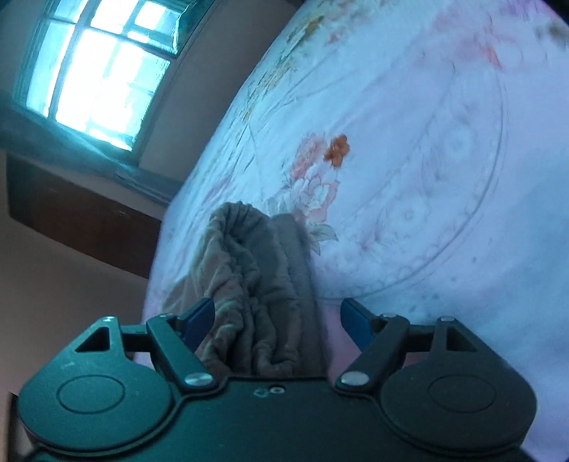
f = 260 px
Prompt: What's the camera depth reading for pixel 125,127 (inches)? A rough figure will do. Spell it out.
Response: Sixty-two inches.

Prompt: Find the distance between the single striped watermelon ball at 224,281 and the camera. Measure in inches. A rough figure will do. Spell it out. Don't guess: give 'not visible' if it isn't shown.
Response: not visible

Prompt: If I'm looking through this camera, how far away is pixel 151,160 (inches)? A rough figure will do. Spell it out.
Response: Sixty-six inches.

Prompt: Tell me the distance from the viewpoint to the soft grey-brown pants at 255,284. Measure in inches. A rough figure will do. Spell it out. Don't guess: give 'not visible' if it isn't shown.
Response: Six inches.

